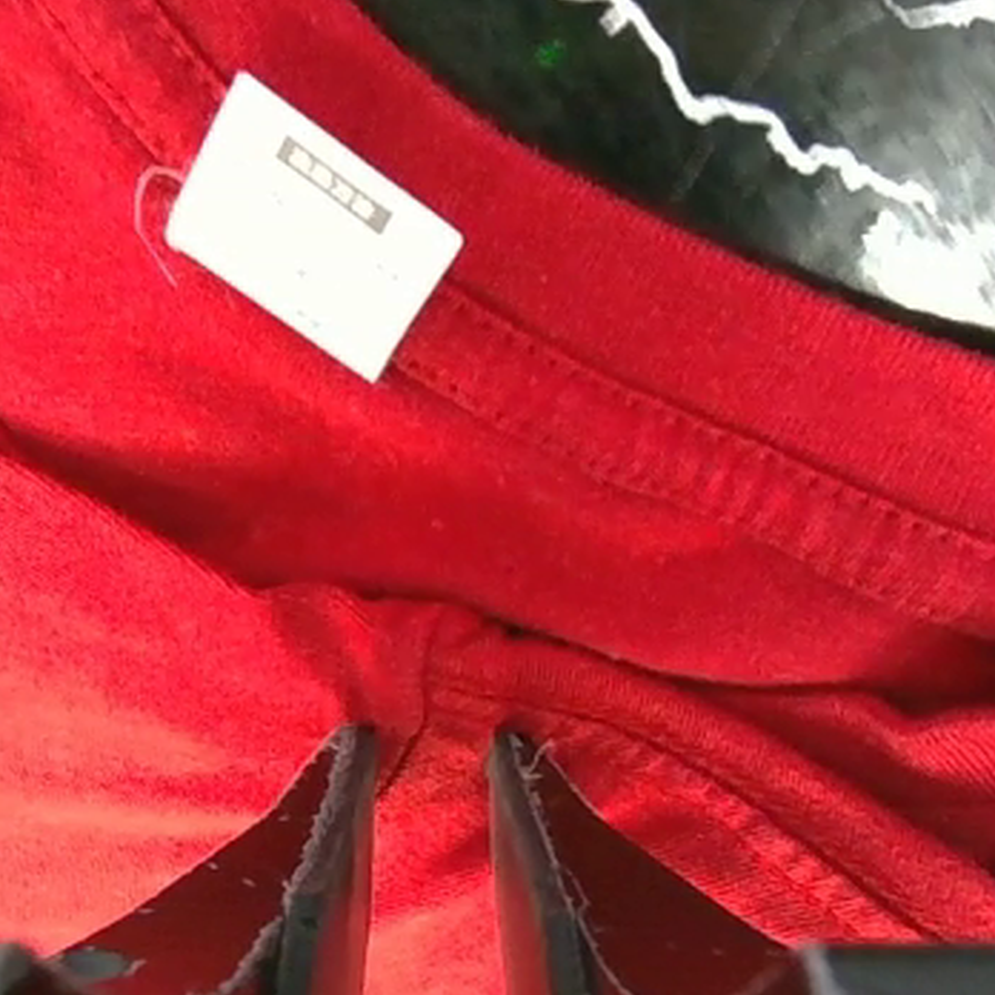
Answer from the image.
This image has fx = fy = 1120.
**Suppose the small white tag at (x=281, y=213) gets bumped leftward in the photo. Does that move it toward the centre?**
no

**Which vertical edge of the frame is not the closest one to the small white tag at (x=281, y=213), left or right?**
right

